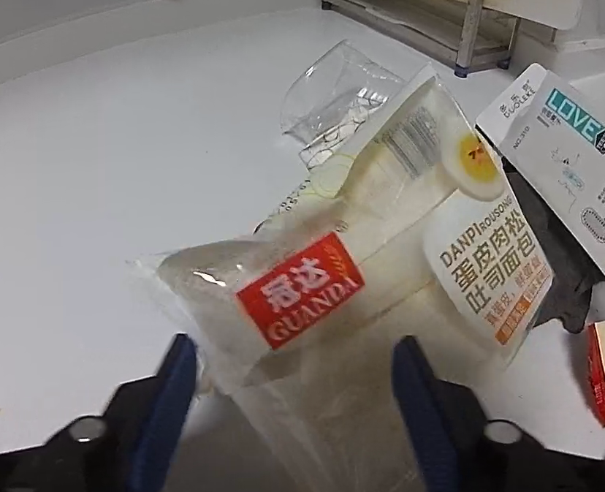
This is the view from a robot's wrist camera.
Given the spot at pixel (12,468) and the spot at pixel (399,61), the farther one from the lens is the spot at pixel (399,61).
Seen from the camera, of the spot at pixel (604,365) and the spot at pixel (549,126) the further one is the spot at pixel (549,126).
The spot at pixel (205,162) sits 0.254 metres from the camera.
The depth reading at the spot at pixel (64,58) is 0.364 metres.
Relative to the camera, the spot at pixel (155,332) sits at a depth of 0.173 metres.
